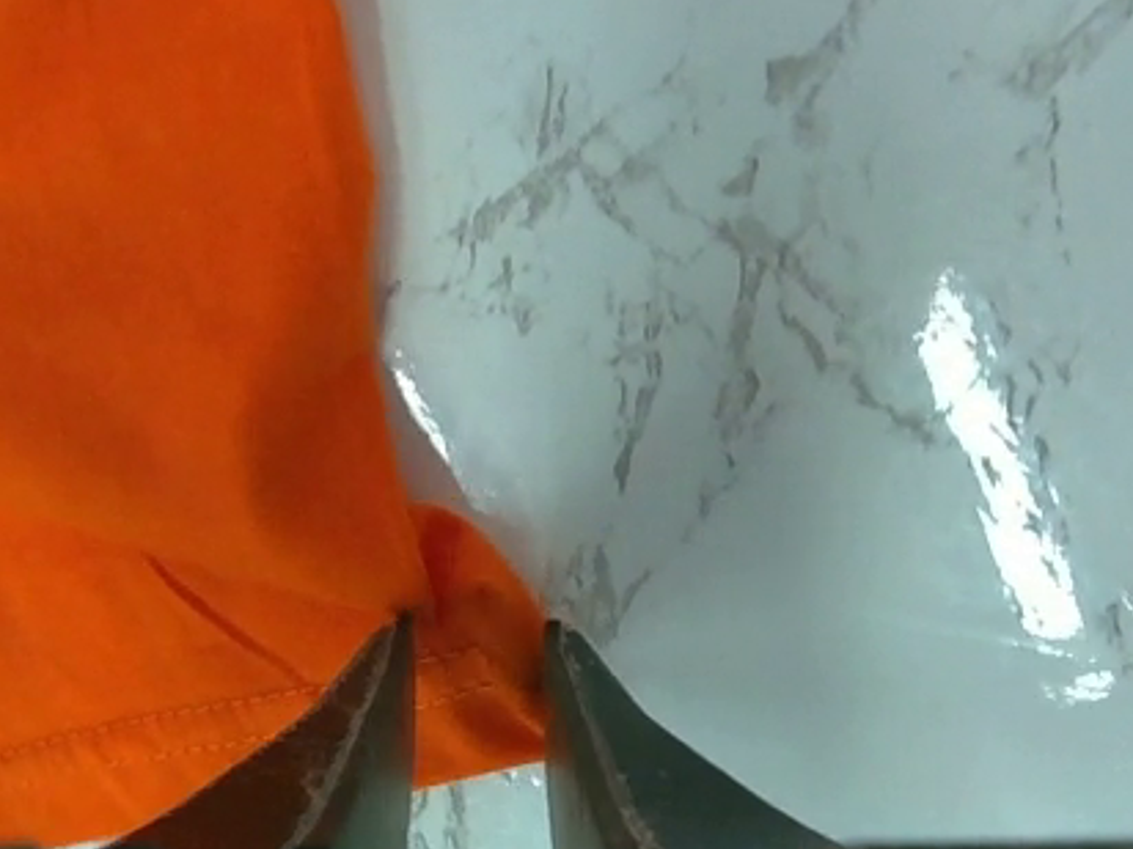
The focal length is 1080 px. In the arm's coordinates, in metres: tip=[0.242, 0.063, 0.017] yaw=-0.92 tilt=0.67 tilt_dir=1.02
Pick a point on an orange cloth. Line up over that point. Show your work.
Orange cloth: at (15, 515)
Going straight down, the gripper lands at: (483, 643)
Error right in the picture ≈ -0.072 m
Error up in the picture ≈ 0.016 m
Picture right, in the arm's axes = (cos(yaw), sin(yaw)) = (cos(-0.92), sin(-0.92)) = (0.606, -0.796)
Picture up, in the arm's axes = (-sin(yaw), cos(yaw)) = (0.796, 0.606)
Move = error right · picture right + error up · picture up = -0.072 · (0.606, -0.796) + 0.016 · (0.796, 0.606) = (-0.031, 0.067) m
Goal = tip + move = (0.242, 0.063) + (-0.031, 0.067) = (0.211, 0.130) m
Distance to move = √((-0.031)² + 0.067²) = 0.074 m
Lined up before the move (within 0.02 m)? 0.074 ≥ 0.02, so no
